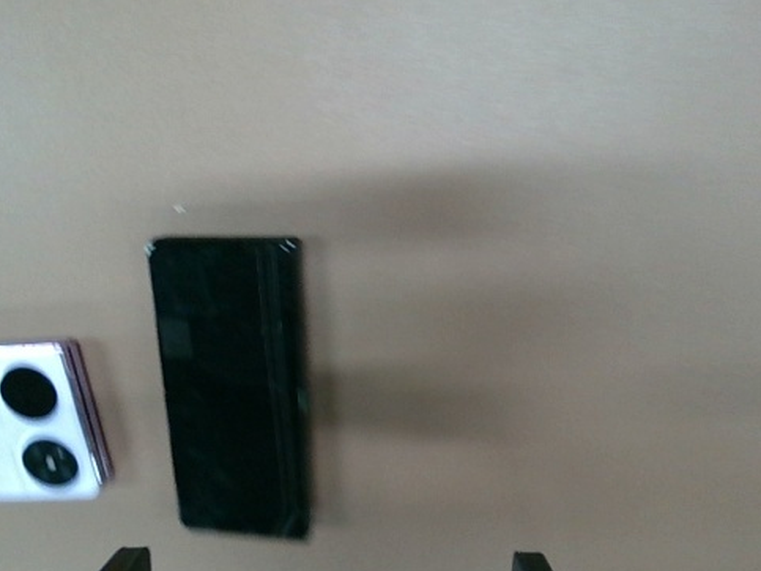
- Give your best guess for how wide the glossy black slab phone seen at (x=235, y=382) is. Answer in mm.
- roughly 71 mm
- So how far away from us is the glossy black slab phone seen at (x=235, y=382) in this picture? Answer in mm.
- Close to 291 mm.
